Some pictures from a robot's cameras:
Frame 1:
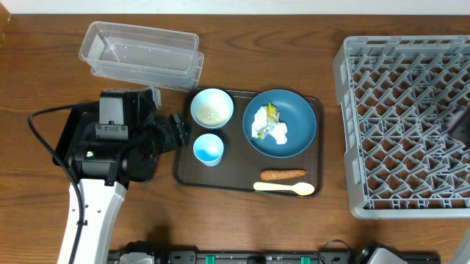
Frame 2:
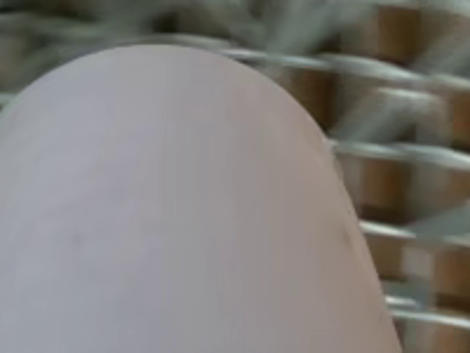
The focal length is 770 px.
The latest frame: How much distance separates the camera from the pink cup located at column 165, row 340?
7.0 cm
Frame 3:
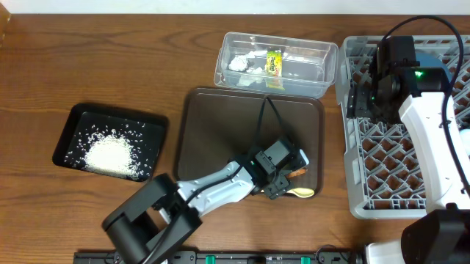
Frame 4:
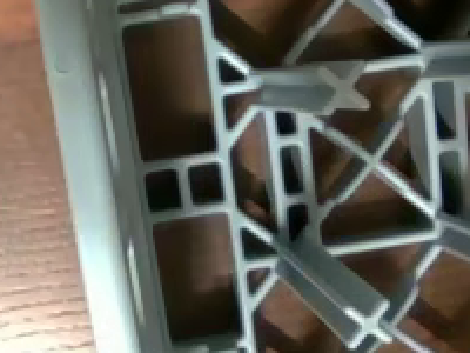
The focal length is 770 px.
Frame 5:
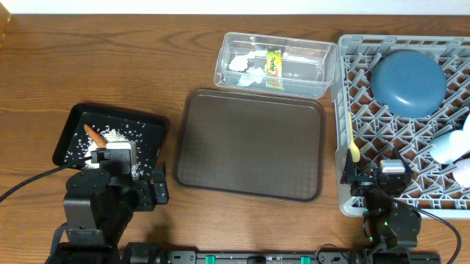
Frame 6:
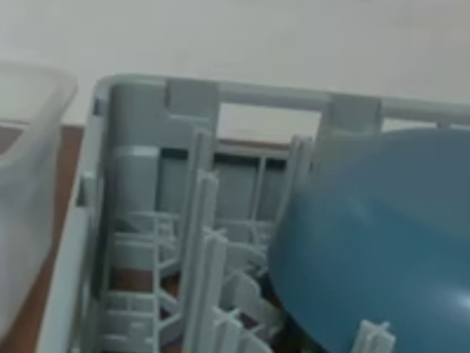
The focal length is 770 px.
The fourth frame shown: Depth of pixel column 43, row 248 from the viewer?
25.0 cm
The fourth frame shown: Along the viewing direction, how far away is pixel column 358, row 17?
24.6 cm
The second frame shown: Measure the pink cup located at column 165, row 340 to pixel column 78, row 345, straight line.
0.8 cm
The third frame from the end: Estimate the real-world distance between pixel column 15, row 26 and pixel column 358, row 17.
10.8 cm
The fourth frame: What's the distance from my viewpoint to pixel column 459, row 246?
23.8 cm
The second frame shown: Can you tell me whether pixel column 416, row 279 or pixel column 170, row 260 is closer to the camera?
Pixel column 170, row 260
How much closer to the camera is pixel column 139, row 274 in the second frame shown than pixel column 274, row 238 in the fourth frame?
16.6 cm
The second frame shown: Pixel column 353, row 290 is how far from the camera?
8.7 cm
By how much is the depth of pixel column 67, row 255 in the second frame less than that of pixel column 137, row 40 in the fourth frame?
16.3 cm
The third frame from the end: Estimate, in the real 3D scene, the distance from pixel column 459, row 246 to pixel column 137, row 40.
11.6 cm
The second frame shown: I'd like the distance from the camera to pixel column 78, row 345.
7.0 cm
